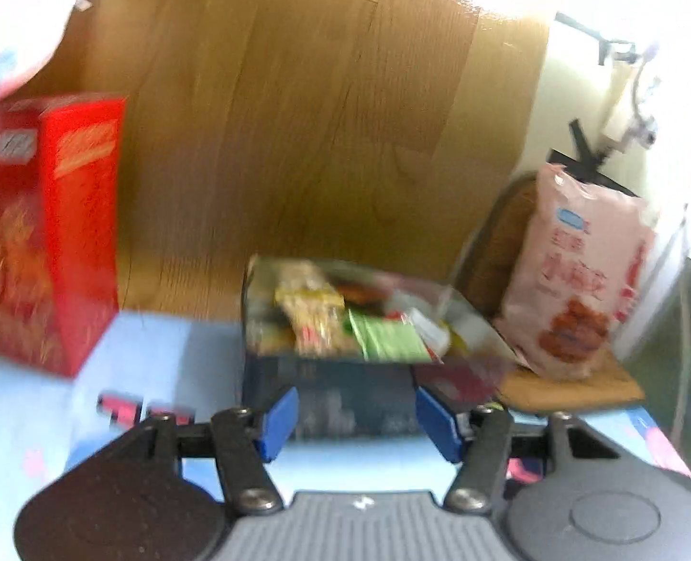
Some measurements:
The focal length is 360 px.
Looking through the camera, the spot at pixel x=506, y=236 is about 378 millimetres away.
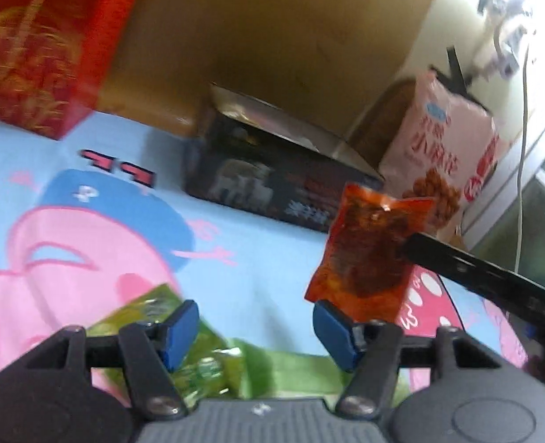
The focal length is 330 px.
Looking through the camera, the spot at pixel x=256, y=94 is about 417 millimetres away.
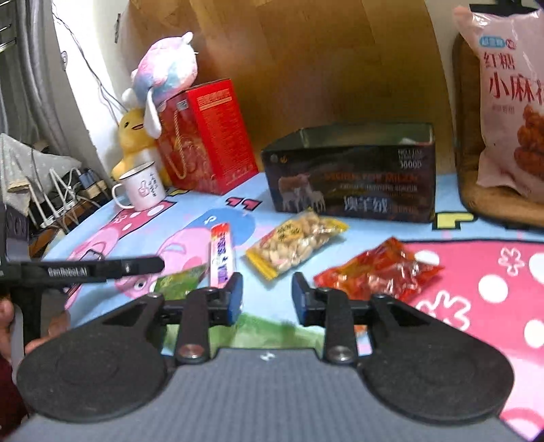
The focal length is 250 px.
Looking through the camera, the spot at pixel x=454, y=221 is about 210 millimetres away.
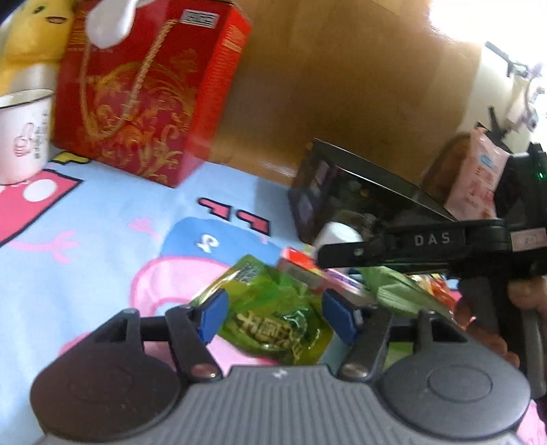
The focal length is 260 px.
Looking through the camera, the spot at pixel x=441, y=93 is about 291 millimetres away.
